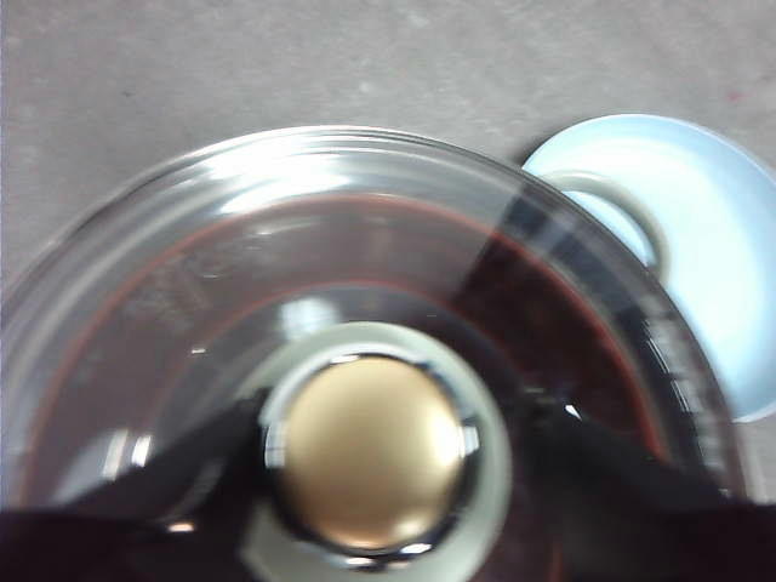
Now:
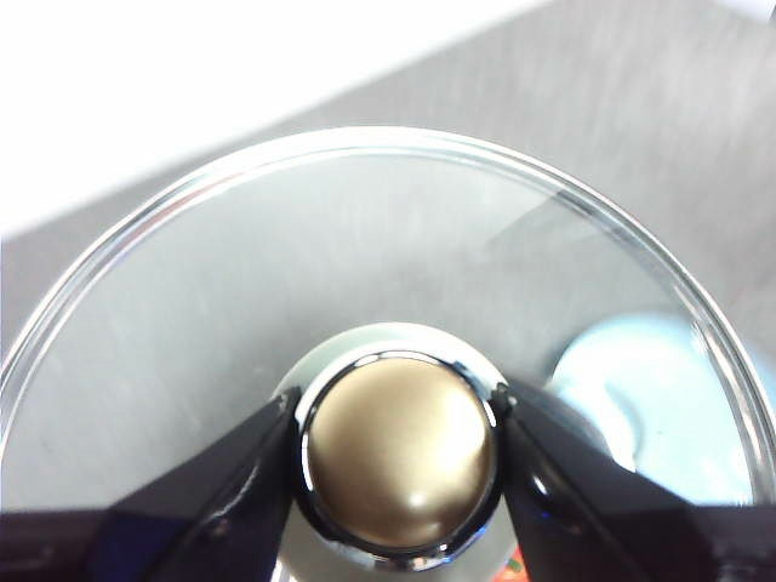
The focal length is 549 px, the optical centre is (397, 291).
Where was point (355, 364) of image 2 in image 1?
moved
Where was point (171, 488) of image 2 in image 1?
on the gripper
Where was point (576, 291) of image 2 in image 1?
[544, 75]
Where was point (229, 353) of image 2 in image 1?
[39, 149]
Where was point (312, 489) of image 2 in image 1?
moved
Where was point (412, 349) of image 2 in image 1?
moved
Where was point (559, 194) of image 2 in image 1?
moved
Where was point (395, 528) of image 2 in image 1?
moved
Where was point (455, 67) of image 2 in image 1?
out of view
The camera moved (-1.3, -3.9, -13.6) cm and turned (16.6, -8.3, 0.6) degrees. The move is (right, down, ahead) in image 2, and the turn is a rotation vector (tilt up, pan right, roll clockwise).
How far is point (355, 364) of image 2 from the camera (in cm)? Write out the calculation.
Match in image 1: it moved, so can't triangulate
Estimated depth ≈ 11.4 cm
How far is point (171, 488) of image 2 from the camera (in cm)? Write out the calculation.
Match in image 1: it moves with the camera, so can't triangulate
Estimated depth ≈ 8.4 cm
